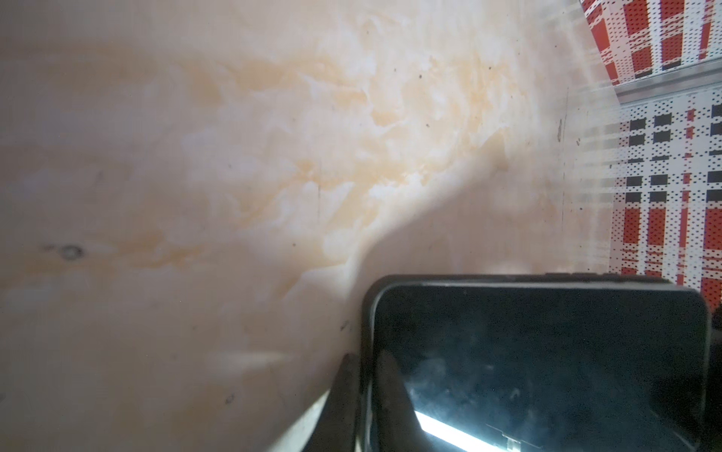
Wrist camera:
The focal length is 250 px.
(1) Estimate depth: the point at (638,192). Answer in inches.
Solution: 20 inches.
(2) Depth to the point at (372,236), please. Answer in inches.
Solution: 4 inches.
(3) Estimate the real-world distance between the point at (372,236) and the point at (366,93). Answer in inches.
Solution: 2 inches.
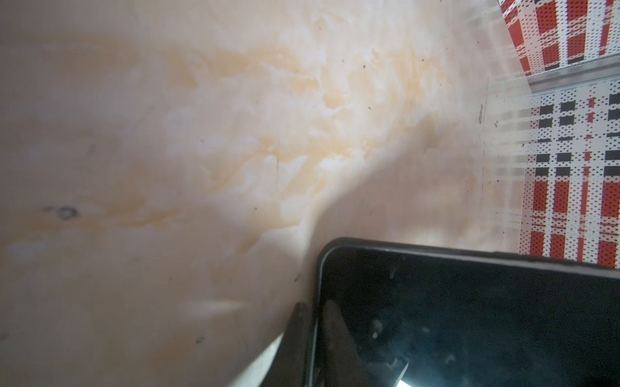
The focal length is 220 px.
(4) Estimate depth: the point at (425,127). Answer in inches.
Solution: 7 inches.
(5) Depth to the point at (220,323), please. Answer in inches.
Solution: 3 inches.
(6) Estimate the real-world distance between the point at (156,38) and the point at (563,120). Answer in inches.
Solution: 30 inches.
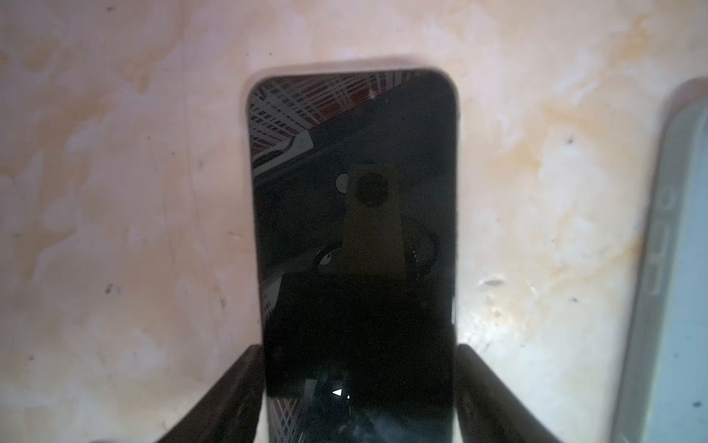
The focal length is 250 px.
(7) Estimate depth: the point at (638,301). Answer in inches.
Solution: 4 inches.
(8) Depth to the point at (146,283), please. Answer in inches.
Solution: 4 inches.
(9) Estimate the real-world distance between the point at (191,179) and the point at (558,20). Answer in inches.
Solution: 6 inches.
